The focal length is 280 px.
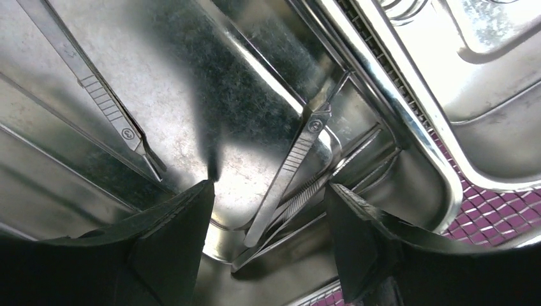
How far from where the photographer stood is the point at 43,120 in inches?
5.43

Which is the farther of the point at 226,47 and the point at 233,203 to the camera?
the point at 233,203

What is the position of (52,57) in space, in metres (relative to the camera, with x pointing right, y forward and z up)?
(-0.098, 0.121, 0.044)

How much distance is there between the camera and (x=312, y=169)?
0.153 metres

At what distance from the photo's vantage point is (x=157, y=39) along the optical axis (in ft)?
0.390

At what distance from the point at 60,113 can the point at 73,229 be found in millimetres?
62

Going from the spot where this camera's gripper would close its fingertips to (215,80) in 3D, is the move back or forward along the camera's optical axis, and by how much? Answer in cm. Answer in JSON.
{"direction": "back", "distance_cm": 2.0}

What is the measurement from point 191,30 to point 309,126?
2.73 inches

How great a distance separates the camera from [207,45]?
0.121 m

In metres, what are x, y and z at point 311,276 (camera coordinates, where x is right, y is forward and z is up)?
(0.022, 0.153, -0.068)

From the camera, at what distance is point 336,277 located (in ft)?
0.465

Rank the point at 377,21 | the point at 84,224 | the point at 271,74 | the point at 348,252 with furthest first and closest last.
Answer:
the point at 84,224 > the point at 271,74 > the point at 348,252 > the point at 377,21

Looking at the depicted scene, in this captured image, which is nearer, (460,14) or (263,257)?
(460,14)

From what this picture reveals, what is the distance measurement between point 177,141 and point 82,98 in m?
0.048

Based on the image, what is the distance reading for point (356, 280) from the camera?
9.8cm

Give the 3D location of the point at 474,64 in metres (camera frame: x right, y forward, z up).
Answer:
(0.093, 0.125, 0.042)

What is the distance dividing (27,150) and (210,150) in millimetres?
97

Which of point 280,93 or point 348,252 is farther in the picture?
point 280,93

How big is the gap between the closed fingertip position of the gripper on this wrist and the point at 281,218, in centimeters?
3.0

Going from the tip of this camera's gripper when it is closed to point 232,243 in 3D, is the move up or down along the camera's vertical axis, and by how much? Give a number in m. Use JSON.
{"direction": "down", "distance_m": 0.041}

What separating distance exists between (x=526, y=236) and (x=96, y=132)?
193 millimetres

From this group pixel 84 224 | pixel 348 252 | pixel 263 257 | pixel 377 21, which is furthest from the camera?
pixel 263 257

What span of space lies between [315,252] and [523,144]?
11.3cm

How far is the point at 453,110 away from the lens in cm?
13.6

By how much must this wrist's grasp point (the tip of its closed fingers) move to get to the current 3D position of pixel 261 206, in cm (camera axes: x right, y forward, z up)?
(-0.4, 1.6, -1.2)

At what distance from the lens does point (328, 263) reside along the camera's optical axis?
15.0 centimetres

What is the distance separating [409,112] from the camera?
0.305 ft
